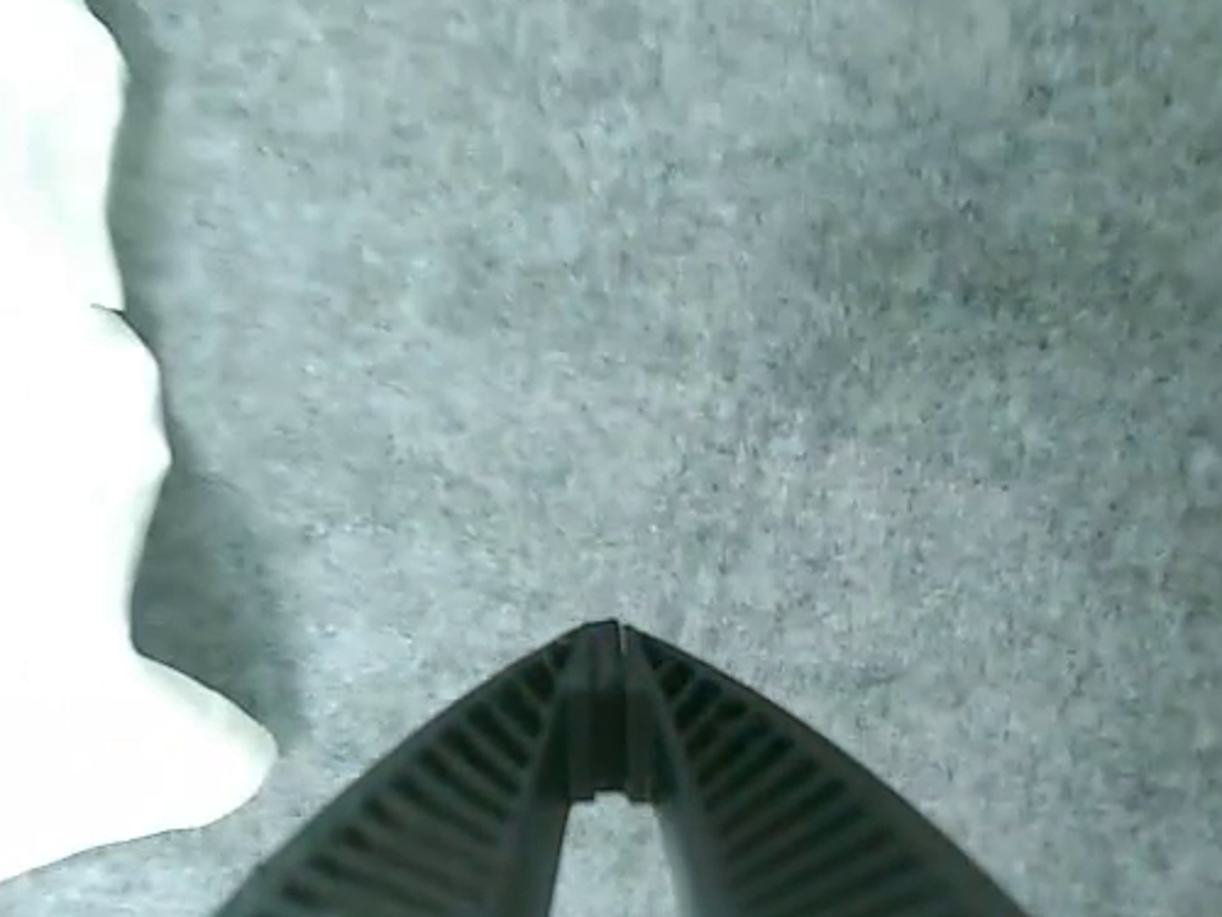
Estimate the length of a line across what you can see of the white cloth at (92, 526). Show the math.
Real size ≈ 16.4 cm
Edge pixels: (92, 13), (92, 847)
Size in pixels = 847 − 13 = 834 px
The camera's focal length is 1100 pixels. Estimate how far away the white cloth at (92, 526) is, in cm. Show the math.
Depth = focal length × real size / size in pixels = 1100 × 16.4 / 834 = 21.6 cm
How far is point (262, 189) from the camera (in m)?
0.218
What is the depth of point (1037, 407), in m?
0.217
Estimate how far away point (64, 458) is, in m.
0.214
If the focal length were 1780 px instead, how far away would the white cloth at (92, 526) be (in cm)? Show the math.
Depth = focal length × real size / size in pixels = 1780 × 16.4 / 834 = 35.0 cm
